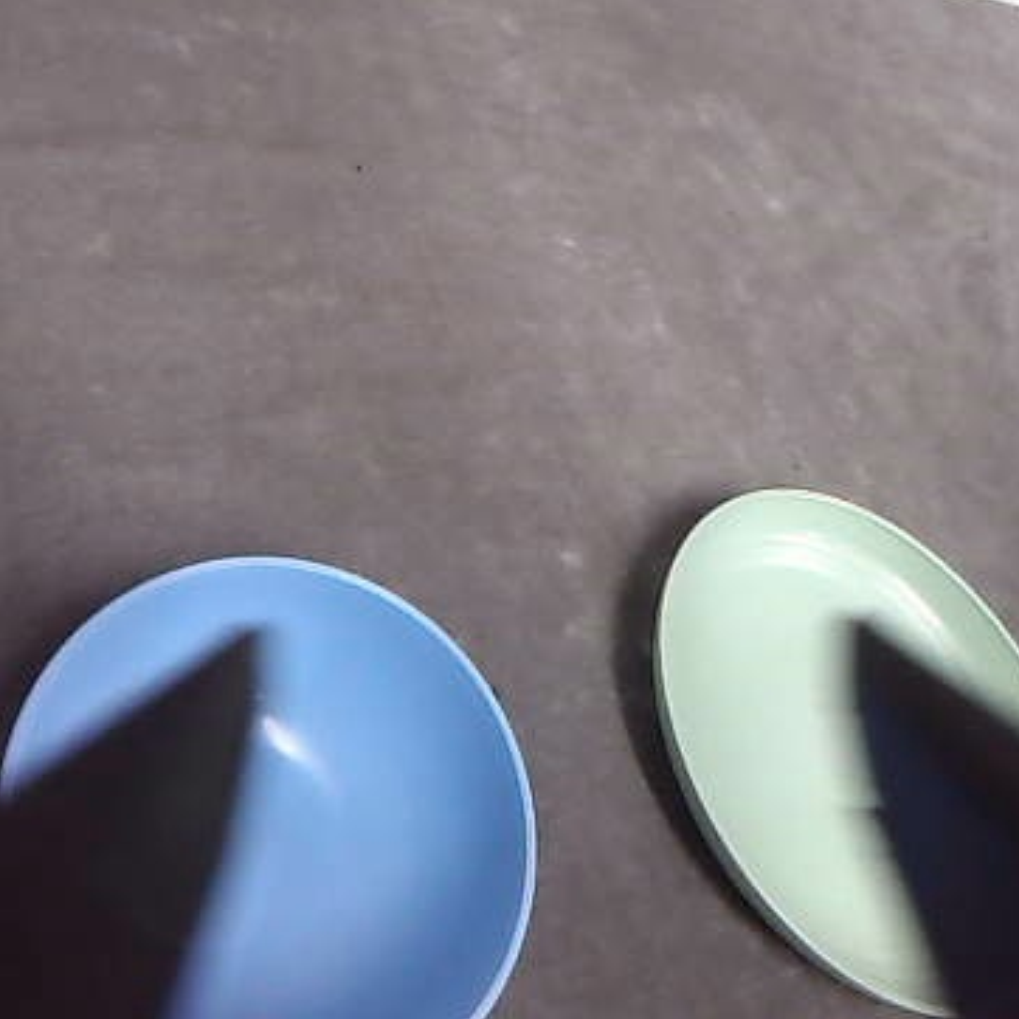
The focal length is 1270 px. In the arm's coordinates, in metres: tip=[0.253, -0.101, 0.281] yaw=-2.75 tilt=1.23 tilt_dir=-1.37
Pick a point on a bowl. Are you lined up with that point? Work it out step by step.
Bowl: at (356, 783)
Going straight down, the gripper lands: below the image
Gap right in the image ≈ 0.055 m
Gap up in the image ≈ 0.115 m
Image right, in the arm's axes = (cos(yaw), sin(yaw)) = (cos(-2.75), sin(-2.75)) = (-0.924, -0.382)
Image up, in the arm's axes = (-sin(yaw), cos(yaw)) = (0.382, -0.924)
Move = gap right × image right + gap up × image up = 0.055 × (-0.924, -0.382) + 0.115 × (0.382, -0.924) = (-0.007, -0.127) m
New position = tip + move = (0.253, -0.101) + (-0.007, -0.127) = (0.246, -0.228) m
Distance to move = √((-0.007)² + (-0.127)²) = 0.127 m
Lined up (within 0.02 m)? 0.127 ≥ 0.02, so no
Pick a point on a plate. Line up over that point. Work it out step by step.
Plate: at (792, 716)
Going straight down, the gripper lands: below the image
Gap right in the image ≈ 0.221 m
Gap up in the image ≈ 0.184 m
Image right, in the arm's axes = (cos(yaw), sin(yaw)) = (cos(-2.75), sin(-2.75)) = (-0.924, -0.382)
Image up, in the arm's axes = (-sin(yaw), cos(yaw)) = (0.382, -0.924)
Move = gap right × image right + gap up × image up = 0.221 × (-0.924, -0.382) + 0.184 × (0.382, -0.924) = (-0.134, -0.254) m
New position = tip + move = (0.253, -0.101) + (-0.134, -0.254) = (0.119, -0.355) m
Distance to move = √((-0.134)² + (-0.254)²) = 0.287 m
Lined up to begin with (within 0.02 m)? 0.287 ≥ 0.02, so no
